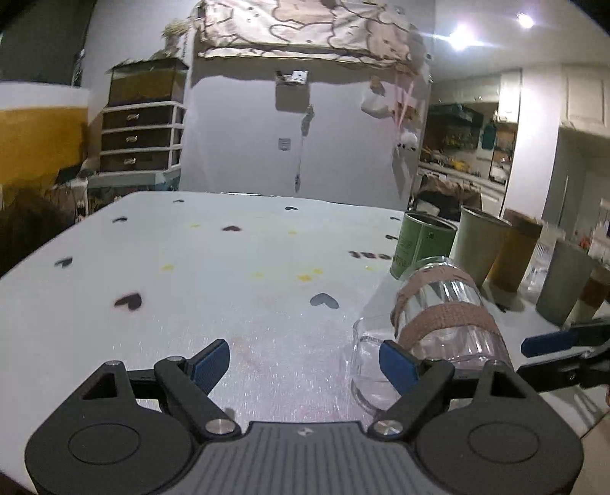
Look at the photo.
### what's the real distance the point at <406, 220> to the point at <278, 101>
103.0cm

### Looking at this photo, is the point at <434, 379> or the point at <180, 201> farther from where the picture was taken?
The point at <180, 201>

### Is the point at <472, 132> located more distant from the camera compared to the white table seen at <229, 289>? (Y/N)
Y

